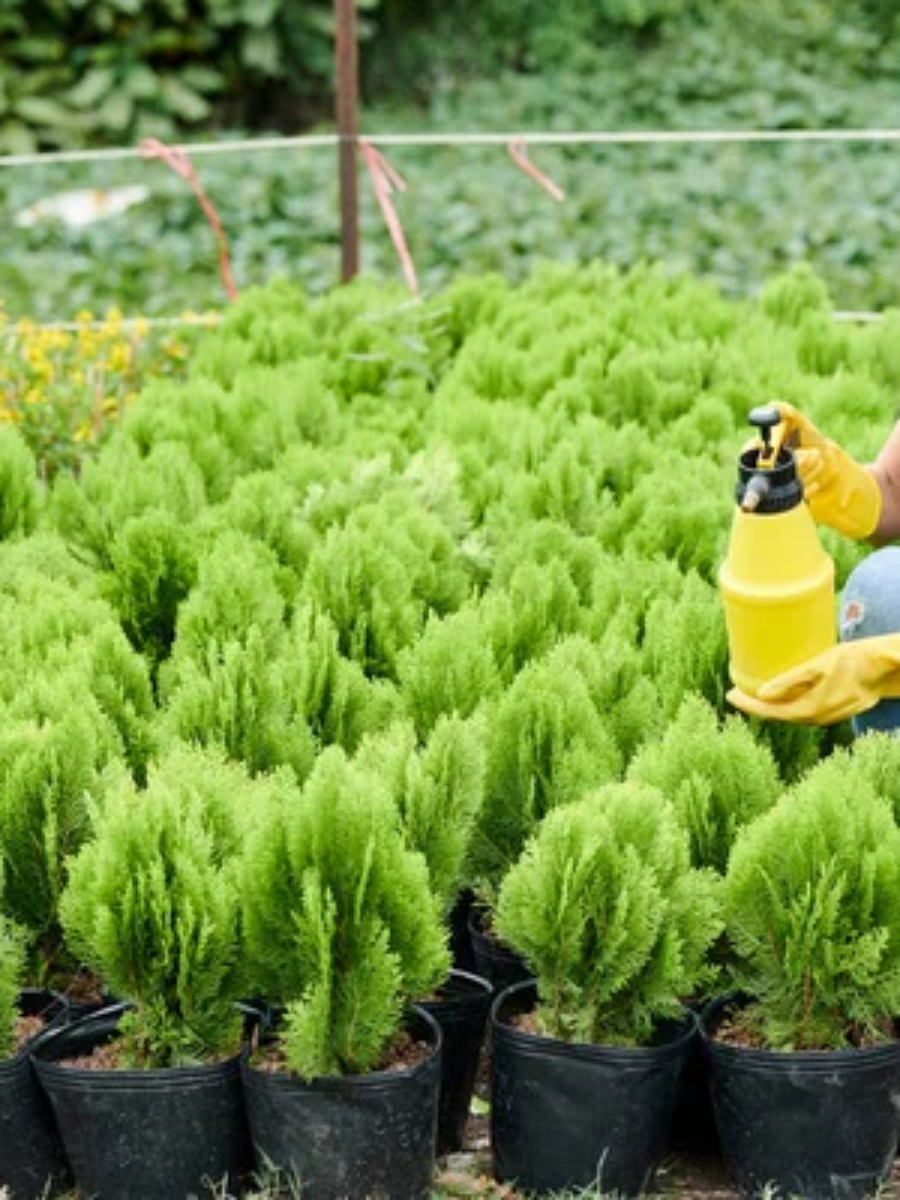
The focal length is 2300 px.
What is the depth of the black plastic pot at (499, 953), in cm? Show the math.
Edge pixels: (472, 904), (522, 981)
Actual size ≈ 15.3 cm
Size in pixels = √((522 - 472)² + (981 - 904)²) = 92 px
Depth = focal length · actual size / size in pixels = 2300 · 15.3 / 92 = 382.5 cm
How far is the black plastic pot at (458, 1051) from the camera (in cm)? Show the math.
Edge pixels: (471, 972), (438, 1154)
Actual size ≈ 28.9 cm
Size in pixels = √((471 - 438)² + (1154 - 972)²) = 185 px
Depth = focal length · actual size / size in pixels = 2300 · 28.9 / 185 = 359.3 cm
